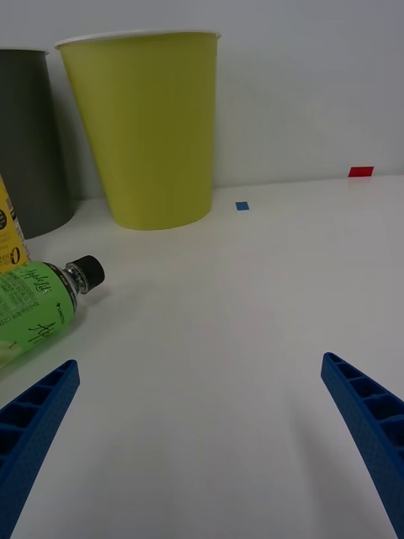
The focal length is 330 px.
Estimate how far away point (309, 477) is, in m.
0.174
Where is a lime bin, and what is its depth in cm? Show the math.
Pixel: (147, 126)
Edge pixels: (137, 33), (137, 229)
Size in the image = 229 - 33 = 196 px
Real size ≈ 23.0 cm
Distance = focal length · real size / size in the image = 330 · 23.0 / 196 = 38.7 cm
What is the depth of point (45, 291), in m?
0.255
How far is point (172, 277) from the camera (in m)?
0.355
